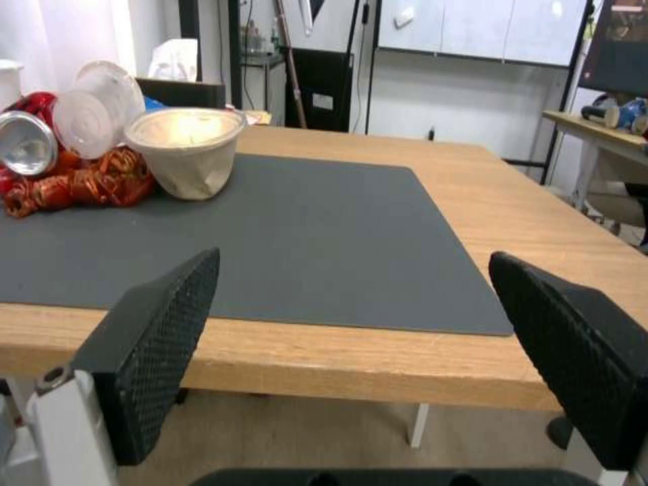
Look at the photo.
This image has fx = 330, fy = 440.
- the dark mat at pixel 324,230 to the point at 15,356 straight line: 29.4cm
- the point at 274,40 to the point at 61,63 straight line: 207.3cm
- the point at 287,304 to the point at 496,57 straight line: 277.0cm
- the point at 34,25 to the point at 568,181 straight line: 333.8cm
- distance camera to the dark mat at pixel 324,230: 41.4cm
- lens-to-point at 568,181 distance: 273.1cm
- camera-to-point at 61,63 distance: 76.7cm
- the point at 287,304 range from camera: 29.2cm
